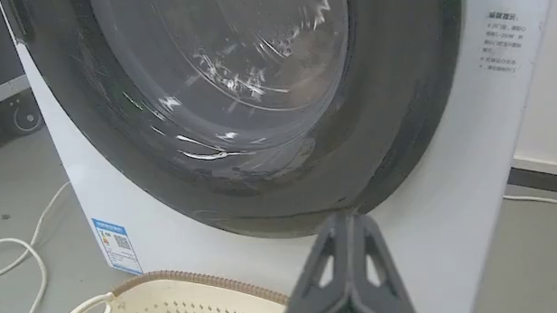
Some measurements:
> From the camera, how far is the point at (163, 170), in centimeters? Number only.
55.2
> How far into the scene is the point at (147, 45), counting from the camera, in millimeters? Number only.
562
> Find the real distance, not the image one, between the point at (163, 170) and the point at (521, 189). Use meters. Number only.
0.768
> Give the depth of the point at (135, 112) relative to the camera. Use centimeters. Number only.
55.7
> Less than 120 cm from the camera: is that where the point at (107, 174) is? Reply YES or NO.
YES
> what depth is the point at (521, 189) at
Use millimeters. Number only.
920
